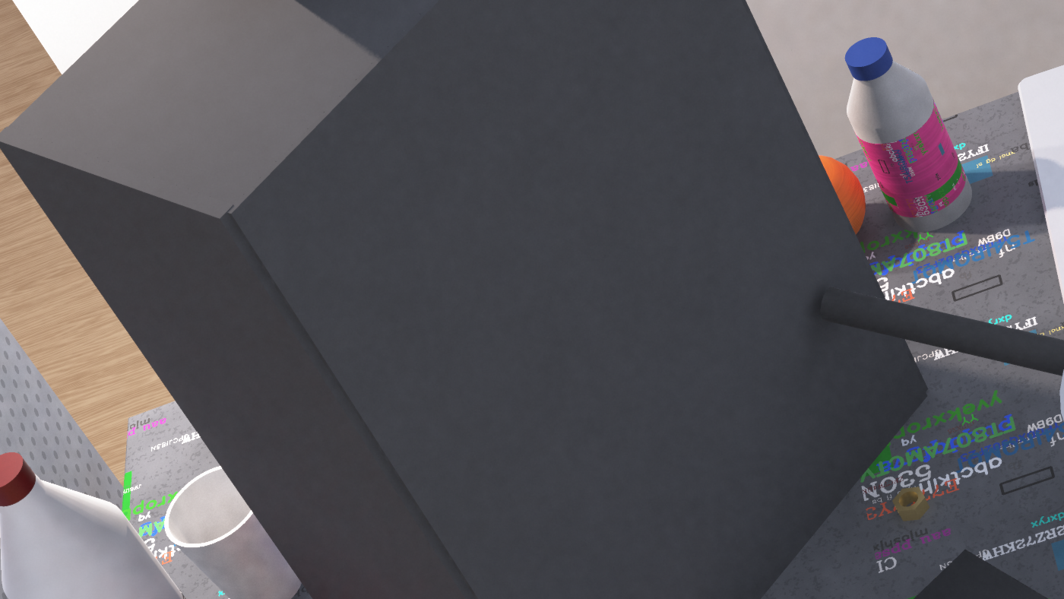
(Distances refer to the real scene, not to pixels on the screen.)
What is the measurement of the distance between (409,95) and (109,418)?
6.389ft

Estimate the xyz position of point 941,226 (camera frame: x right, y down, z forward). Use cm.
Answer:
(28.8, -5.1, 215.3)

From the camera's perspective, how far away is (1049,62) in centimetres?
259.1

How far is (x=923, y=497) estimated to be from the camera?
1961 millimetres

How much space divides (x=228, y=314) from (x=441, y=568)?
20.3cm

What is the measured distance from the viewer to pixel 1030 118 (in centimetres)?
218.0

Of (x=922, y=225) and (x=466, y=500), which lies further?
(x=922, y=225)

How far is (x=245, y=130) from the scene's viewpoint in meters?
1.649

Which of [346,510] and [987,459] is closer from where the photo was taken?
[346,510]

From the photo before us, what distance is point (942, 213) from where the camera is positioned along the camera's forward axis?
2147 millimetres

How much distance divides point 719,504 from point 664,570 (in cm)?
5.7

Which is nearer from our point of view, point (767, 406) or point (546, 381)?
point (546, 381)

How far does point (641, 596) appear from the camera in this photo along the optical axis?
1.890 meters

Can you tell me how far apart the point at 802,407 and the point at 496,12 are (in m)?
0.395

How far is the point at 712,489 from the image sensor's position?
75.30 inches

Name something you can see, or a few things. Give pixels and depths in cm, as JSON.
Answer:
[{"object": "cup", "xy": [228, 540], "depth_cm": 209.3}, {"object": "nut", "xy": [907, 499], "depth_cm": 197.4}]

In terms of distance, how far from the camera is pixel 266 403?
176.9 centimetres

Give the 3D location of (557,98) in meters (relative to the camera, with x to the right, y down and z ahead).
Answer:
(0.014, -0.114, 1.741)
